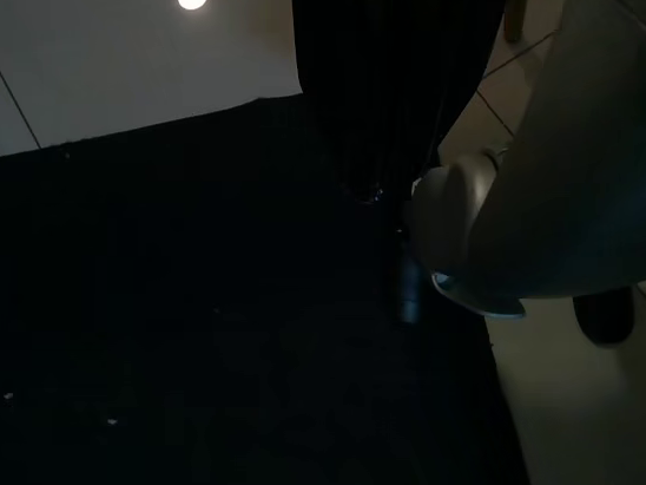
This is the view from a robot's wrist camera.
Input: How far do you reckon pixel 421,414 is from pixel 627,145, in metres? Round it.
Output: Just about 0.50 metres.
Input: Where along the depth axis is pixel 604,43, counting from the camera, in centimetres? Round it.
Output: Depth: 14 centimetres.
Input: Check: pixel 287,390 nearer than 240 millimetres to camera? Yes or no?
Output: No
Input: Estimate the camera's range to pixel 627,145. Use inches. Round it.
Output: About 6 inches from the camera.
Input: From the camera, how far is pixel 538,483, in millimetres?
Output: 558 millimetres or so.
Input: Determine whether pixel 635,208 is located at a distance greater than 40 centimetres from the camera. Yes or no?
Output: No
